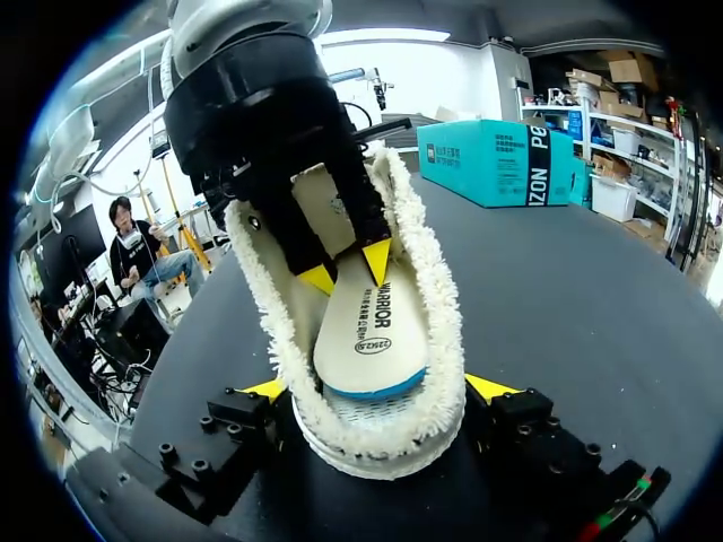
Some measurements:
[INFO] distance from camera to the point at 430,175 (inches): 21
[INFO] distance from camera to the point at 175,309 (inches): 66
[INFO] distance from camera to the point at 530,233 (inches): 10
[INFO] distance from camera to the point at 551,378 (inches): 4
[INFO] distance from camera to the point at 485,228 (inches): 11
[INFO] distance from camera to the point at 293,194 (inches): 5
